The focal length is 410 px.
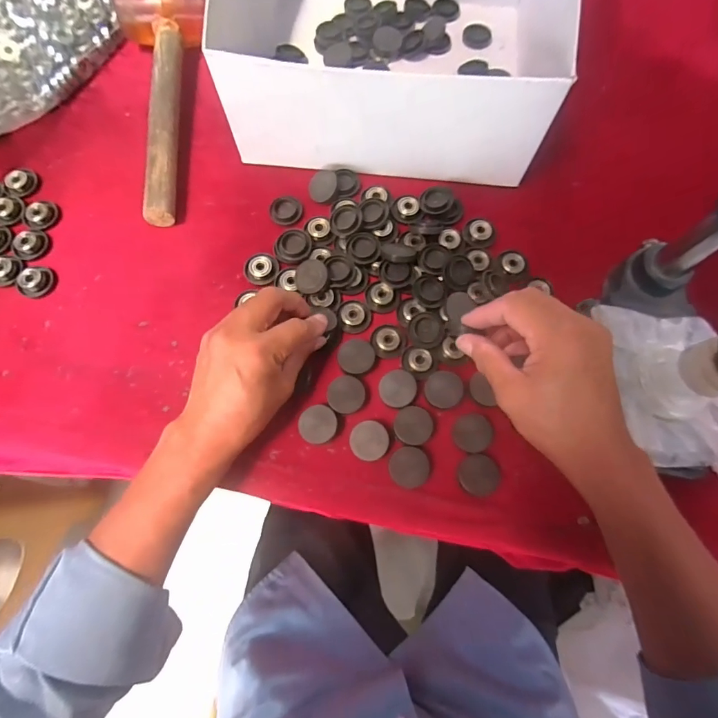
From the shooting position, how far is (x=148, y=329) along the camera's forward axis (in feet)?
1.281

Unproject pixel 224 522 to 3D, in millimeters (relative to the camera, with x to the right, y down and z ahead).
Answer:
(-262, 318, 801)

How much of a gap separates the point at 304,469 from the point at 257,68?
1.072 feet

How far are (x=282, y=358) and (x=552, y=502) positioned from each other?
0.256 metres

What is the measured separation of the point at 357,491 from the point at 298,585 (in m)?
0.207

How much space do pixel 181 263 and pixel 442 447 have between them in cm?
31.0

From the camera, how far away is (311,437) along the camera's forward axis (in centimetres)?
34.6

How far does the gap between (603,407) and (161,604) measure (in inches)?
13.26

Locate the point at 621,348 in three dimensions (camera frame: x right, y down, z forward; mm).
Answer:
(217, -9, 339)

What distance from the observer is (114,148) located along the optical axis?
0.446 m

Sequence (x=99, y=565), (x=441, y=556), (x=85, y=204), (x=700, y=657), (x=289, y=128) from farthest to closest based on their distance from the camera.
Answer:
(x=441, y=556) → (x=85, y=204) → (x=289, y=128) → (x=99, y=565) → (x=700, y=657)

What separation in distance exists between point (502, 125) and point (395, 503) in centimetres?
34.0

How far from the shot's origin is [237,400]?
0.956ft

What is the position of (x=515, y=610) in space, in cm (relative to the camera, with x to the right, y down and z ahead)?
(17.1, 27.6, 45.1)

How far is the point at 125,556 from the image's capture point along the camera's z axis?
27.7 centimetres

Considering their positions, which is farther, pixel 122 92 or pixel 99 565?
pixel 122 92

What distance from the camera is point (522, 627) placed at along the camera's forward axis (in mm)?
439

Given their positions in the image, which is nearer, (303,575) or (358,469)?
(358,469)

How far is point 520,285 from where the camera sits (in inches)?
15.53

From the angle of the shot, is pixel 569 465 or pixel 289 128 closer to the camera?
pixel 569 465

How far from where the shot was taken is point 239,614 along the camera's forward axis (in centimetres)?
47.1

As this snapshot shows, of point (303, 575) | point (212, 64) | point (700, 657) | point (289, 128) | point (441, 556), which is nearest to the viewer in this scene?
point (700, 657)

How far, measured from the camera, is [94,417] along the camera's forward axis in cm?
36.9
